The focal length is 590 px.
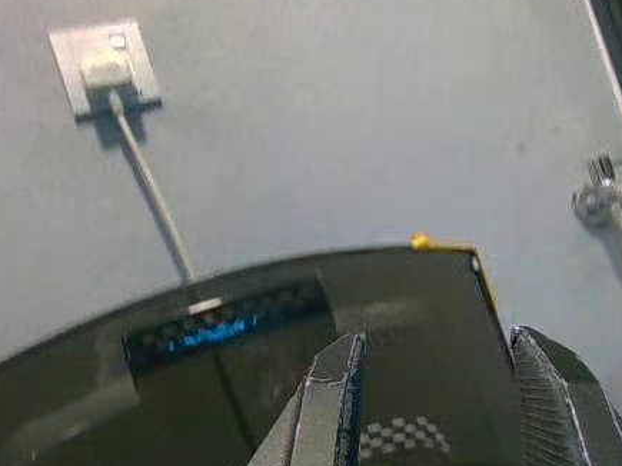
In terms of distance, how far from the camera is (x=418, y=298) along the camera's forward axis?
474 mm

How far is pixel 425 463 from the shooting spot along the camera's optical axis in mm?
433

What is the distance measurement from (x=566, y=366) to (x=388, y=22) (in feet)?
2.279

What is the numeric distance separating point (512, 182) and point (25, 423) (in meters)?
0.580

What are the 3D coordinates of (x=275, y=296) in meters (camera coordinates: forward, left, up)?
(0.444, 0.028, -0.049)

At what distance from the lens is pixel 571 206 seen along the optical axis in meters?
0.720

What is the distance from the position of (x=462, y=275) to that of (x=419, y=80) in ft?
1.021

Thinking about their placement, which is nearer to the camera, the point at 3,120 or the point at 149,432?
the point at 149,432

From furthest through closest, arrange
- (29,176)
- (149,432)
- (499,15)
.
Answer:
1. (499,15)
2. (29,176)
3. (149,432)

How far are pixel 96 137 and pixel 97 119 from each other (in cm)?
2.0

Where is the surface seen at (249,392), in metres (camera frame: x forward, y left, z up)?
(0.419, 0.045, -0.117)

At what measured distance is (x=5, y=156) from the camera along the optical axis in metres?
0.587

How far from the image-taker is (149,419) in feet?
1.321

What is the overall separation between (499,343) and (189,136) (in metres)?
0.381

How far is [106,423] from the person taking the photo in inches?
15.66

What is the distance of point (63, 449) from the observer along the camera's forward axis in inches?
15.32

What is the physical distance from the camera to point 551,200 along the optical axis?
28.16 inches

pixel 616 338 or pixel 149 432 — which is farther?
pixel 616 338

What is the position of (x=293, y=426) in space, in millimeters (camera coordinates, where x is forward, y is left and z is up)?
(81, 3, -28)

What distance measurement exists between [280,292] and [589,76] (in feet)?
1.923

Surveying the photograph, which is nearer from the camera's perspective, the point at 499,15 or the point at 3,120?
the point at 3,120

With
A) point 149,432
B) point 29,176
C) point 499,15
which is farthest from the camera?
point 499,15

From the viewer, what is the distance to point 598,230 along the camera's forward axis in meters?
0.720
